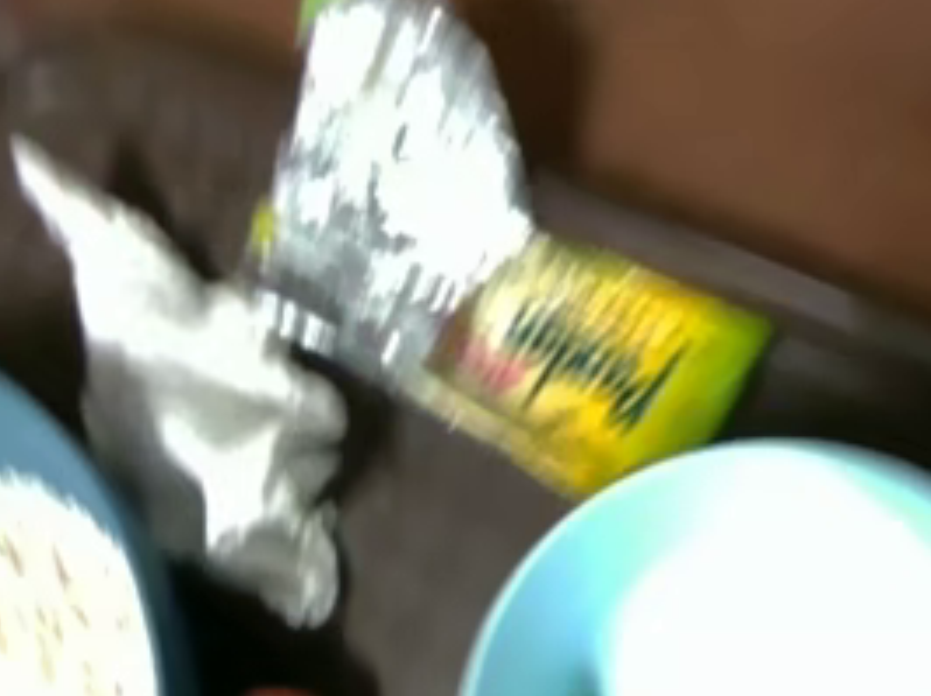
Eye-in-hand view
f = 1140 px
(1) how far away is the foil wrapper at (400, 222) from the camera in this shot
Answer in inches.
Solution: 10.9 in
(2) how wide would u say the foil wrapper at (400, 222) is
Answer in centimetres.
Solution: 6.3 cm
